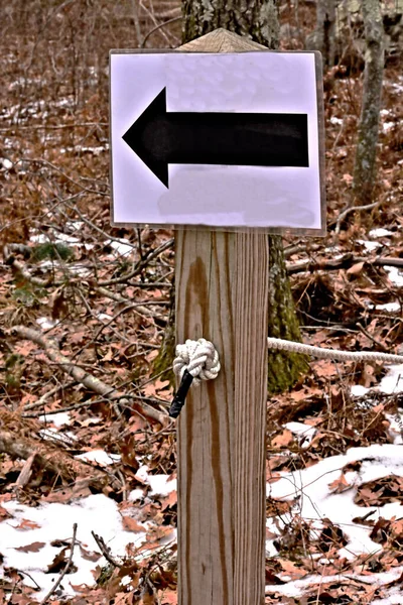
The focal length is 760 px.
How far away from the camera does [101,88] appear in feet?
34.1

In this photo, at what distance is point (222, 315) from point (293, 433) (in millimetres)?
2187

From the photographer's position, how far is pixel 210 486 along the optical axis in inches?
69.7

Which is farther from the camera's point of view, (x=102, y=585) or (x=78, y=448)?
(x=78, y=448)

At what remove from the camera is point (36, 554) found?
2.98 m

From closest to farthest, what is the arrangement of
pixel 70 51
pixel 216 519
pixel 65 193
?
pixel 216 519
pixel 65 193
pixel 70 51

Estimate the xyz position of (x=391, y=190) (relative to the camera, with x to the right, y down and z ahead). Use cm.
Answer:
(176, -104, 707)

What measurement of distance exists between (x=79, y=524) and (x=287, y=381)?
4.92ft

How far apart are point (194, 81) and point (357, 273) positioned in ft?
12.1

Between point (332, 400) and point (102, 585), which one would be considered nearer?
point (102, 585)

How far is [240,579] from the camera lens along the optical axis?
1.78 meters

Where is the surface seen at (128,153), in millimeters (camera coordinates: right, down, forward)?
(-160, -325, 1669)

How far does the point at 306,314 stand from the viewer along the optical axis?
485cm

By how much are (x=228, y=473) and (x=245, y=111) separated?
0.81m

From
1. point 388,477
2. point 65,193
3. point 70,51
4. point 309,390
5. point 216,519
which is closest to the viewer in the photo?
point 216,519

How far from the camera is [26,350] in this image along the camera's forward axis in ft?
16.1

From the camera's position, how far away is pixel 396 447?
3.52 meters

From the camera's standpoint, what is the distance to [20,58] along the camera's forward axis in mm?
11234

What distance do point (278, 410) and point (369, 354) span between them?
5.00ft

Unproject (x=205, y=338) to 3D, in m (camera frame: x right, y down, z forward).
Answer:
(0.01, 0.08, 1.72)

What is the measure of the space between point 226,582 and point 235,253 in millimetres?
771

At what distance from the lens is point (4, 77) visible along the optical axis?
1102 centimetres

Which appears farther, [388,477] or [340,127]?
[340,127]
